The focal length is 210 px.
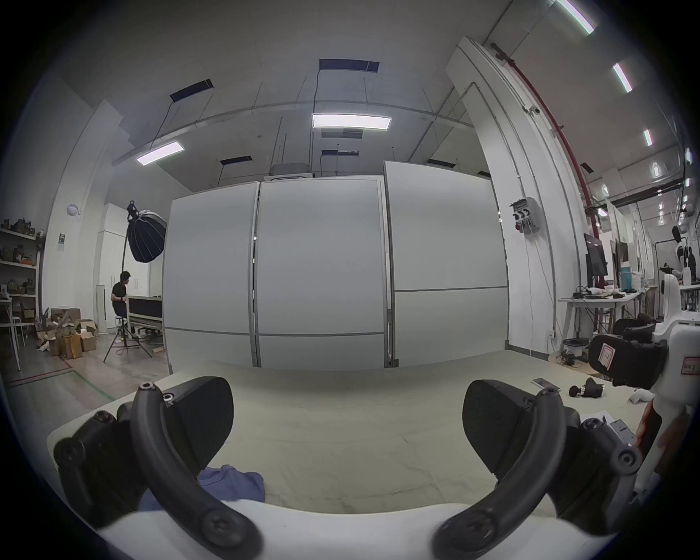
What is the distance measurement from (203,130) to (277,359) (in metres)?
6.648

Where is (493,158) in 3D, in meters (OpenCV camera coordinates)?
(2.104, -1.791, 2.207)

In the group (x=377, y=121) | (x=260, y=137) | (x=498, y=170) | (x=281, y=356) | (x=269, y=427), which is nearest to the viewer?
(x=269, y=427)

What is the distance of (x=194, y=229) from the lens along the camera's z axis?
1.431 meters

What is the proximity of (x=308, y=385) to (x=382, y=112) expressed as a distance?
4774 mm

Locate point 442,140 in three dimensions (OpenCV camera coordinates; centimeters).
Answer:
(246.3, -372.9, 433.9)

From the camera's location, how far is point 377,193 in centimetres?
157.8

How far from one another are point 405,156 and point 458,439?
7898 millimetres

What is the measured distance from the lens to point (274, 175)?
13.214ft

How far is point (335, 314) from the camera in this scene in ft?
4.889

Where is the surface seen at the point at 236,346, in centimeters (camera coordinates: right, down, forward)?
(-87.9, 50.9, 140.4)

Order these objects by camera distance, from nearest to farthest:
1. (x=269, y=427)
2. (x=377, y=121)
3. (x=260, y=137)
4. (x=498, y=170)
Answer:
(x=269, y=427), (x=498, y=170), (x=377, y=121), (x=260, y=137)

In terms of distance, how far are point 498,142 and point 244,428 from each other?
12.370 feet

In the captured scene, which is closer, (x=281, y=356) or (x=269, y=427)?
(x=269, y=427)

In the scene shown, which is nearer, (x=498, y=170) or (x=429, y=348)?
(x=429, y=348)

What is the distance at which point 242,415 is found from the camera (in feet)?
1.851

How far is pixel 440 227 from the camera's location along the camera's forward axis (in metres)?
1.589

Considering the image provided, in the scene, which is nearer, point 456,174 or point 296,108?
point 456,174

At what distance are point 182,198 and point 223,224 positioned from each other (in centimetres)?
62.8

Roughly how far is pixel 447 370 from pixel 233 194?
200.0 cm

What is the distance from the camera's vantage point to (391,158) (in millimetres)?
6570

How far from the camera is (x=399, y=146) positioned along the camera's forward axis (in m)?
5.841

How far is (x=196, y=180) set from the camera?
249.27 inches
